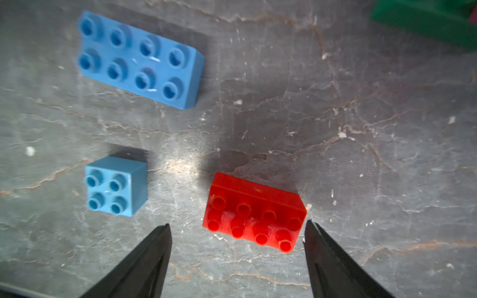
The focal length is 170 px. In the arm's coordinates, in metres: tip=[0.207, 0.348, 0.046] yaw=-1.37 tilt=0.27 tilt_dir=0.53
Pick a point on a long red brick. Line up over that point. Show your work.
Long red brick: at (254, 211)
Spot straight below the gripper: (245, 224)
Offset right in the picture ≈ 0.006 m
Offset up in the picture ≈ 0.008 m
Picture right, in the arm's axes = (cos(yaw), sin(yaw)) = (cos(-1.37), sin(-1.37)) = (0.199, -0.980)
Picture up, in the arm's axes = (-sin(yaw), cos(yaw)) = (0.980, 0.199)
Move = offset right · picture right + offset up · picture up = 0.006 · (0.199, -0.980) + 0.008 · (0.980, 0.199) = (0.009, -0.004) m
New position = tip + move = (0.207, 0.348) + (0.009, -0.004) = (0.216, 0.344) m
Length of the move = √(0.009² + (-0.004)²) = 0.010 m
Lined up before moving (within 0.02 m)? 0.010 < 0.02, so yes
